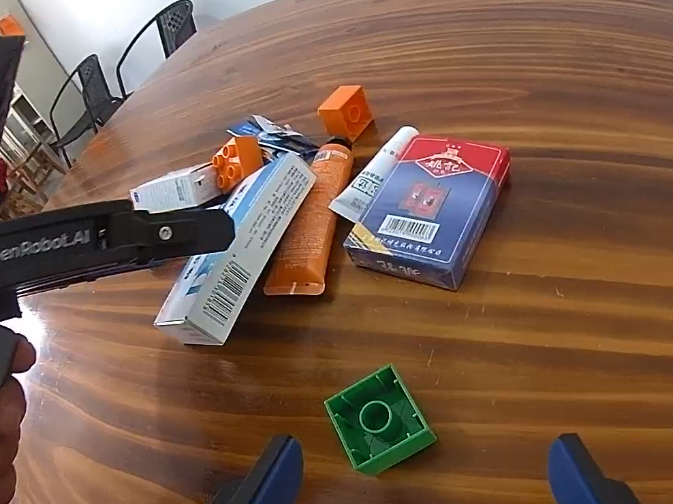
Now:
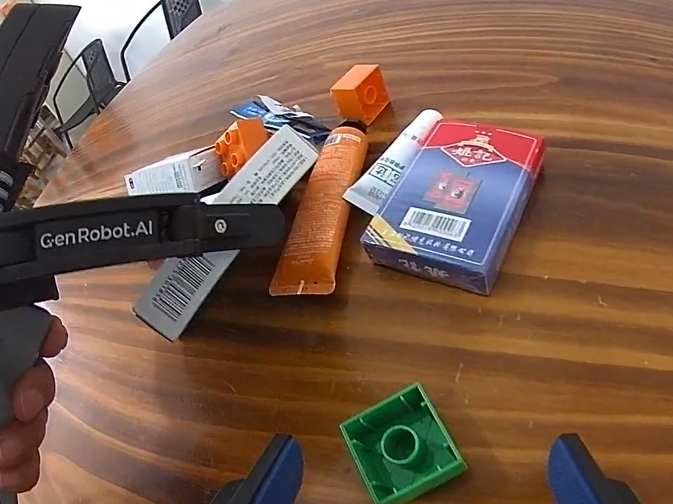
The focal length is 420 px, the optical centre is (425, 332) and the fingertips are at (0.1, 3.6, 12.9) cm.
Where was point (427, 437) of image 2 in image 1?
[401, 411]
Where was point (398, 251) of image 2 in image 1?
[376, 253]
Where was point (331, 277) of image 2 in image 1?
[321, 279]
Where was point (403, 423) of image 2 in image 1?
[378, 399]
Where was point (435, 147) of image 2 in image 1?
[410, 161]
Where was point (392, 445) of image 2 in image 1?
[369, 419]
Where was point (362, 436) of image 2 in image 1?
[344, 412]
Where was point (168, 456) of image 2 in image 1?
[174, 442]
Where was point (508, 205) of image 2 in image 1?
[473, 210]
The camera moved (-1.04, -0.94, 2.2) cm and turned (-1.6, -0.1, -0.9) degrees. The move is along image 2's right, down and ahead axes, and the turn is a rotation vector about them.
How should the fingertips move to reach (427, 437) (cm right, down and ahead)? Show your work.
In image 1: (401, 411)
Lens distortion: small
Without the rotation = (401, 411) rotated by (1.6, 0.1, 0.9) degrees = (401, 399)
Disparity in y = 399 − 437 = -38 px
Pixels from centre = 399 − 332 = 67 px
Depth = (focal length × move down − pixels from centre × move ahead) / disparity = (420 × (-0.94) − 67 × 2.2) / (-38) = (-394.8 − 147.4) / (-38) = -542.2 / (-38) = 14.3 cm
Right of the camera = (x − centre x) × depth / focal length = (427 − 425) × 14.3 / 420 = 0.1 cm
Down from the camera = (y − centre y) × depth / focal length = (437 − 332) × 14.3 / 420 = 3.6 cm
Offset = (right, down, depth) − fingertips = (0.1, 3.6, 14.3) − (0.1, 3.6, 12.9) = (0.0, 0.0, 1.4) cm
If I closed now, would that point be between the fingertips? maybe
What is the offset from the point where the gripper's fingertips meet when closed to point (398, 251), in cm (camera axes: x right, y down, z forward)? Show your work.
In image 1: (376, 253)
Lens distortion: small
Without the rotation = (376, 253) rotated by (1.6, 0.1, 0.9) degrees = (378, 240)
Disparity in x = 378 − 398 = -20 px
Pixels from centre = 378 − 425 = -47 px
Depth = (focal length × move right − pixels from centre × move ahead) / disparity = (420 × (-1.04) − (-47) × 2.2) / (-20) = (-436.8 − (-103.4)) / (-20) = -333.4 / (-20) = 16.7 cm
Right of the camera = (x − centre x) × depth / focal length = (398 − 425) × 16.7 / 420 = -1.1 cm
Down from the camera = (y − centre y) × depth / focal length = (251 − 332) × 16.7 / 420 = -3.2 cm
Offset = (right, down, depth) − fingertips = (-1.1, -3.2, 16.7) − (0.1, 3.6, 12.9) = (-1.2, -6.8, 3.8) cm
If I closed now, would that point be between the fingertips? no
